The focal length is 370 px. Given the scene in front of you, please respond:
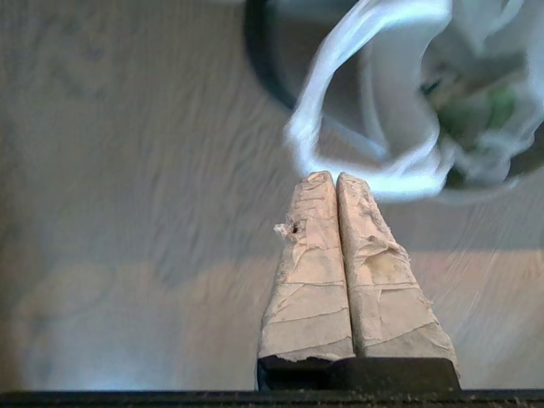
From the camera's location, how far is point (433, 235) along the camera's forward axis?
0.622m

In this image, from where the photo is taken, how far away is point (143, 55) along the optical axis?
447mm

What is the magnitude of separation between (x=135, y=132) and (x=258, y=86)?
172 mm

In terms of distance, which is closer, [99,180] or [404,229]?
[99,180]

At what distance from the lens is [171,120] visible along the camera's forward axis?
1.598 ft

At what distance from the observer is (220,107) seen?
496mm

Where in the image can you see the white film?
[482, 107]

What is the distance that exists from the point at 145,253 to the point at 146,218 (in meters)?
0.057

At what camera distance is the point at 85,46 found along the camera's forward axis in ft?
1.406

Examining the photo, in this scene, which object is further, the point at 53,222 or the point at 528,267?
the point at 528,267

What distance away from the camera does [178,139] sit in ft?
1.639

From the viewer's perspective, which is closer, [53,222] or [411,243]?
[53,222]

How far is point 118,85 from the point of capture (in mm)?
454

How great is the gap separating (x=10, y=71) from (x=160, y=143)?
16.9 cm

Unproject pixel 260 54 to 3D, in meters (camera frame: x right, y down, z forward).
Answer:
(-0.014, -0.194, 0.475)

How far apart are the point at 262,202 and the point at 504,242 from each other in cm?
47.1

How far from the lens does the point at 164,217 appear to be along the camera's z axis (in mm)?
539

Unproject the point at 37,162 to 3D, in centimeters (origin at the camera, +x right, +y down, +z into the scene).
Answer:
(-28.4, -5.0, 46.6)
